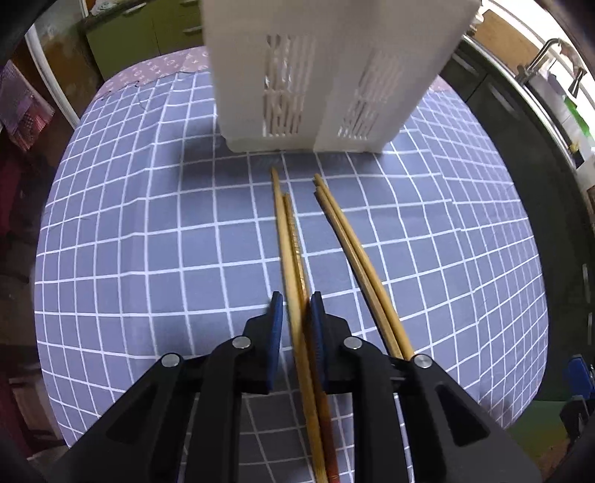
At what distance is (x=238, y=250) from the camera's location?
0.141 m

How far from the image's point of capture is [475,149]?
0.219 meters

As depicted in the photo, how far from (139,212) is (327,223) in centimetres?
13.8

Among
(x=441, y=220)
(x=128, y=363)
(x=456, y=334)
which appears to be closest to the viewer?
(x=128, y=363)

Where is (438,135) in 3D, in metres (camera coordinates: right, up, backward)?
(0.170, 0.128, -0.210)

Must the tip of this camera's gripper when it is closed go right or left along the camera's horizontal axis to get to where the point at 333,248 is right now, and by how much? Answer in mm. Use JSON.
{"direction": "right", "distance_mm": 25}

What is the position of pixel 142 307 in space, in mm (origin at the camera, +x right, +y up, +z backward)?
(-99, -41, -121)

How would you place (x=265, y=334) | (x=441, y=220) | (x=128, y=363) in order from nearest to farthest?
(x=265, y=334) < (x=128, y=363) < (x=441, y=220)

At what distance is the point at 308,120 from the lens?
0.138 metres

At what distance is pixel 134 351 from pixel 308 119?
193 millimetres

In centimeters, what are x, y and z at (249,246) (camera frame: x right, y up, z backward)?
(-2.9, -0.2, -14.2)

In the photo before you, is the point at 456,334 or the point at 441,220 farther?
the point at 441,220

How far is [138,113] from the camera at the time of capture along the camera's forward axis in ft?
0.558

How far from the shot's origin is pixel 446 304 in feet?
0.479

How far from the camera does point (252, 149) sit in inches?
6.34

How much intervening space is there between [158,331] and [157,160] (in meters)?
0.131

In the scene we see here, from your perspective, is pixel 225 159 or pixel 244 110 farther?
pixel 225 159

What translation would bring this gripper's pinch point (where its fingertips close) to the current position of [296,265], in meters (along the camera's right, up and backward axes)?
(0.001, 0.021, -0.011)

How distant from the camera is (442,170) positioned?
0.190m

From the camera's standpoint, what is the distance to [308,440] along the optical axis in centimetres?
10.7

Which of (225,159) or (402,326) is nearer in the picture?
(402,326)

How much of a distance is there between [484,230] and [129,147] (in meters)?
0.356

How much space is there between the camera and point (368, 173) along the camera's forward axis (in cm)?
17.1

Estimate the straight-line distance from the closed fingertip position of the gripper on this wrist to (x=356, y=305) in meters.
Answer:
0.040

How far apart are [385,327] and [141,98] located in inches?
12.82

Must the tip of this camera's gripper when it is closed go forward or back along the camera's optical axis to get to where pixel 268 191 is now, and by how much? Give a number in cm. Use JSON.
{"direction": "forward", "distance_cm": 2.5}

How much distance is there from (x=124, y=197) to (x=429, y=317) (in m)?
0.251
